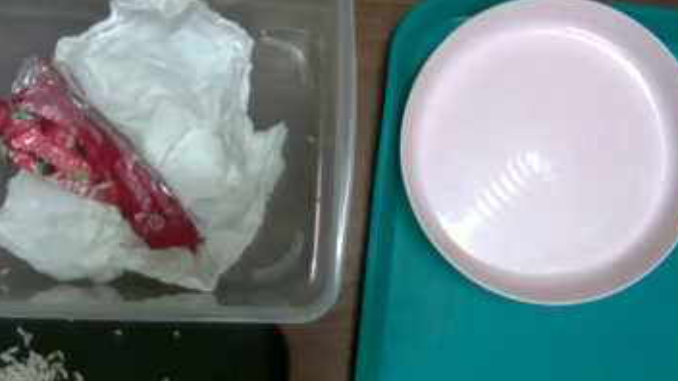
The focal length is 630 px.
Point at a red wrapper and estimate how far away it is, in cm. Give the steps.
Position in the image: (41, 131)
Endpoints: (12, 100), (180, 245)
Apparent size = √((180 − 12)² + (245 − 100)²) = 222 px
Physical size ≈ 12.1 cm
Distance from the camera = focal length × physical size ÷ apparent size = 630 × 12.1 ÷ 222 = 34.3 cm
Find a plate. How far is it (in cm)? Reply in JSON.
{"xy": [555, 143], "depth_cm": 39.2}
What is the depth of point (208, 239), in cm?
35.8
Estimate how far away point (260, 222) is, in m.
0.367
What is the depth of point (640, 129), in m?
0.390
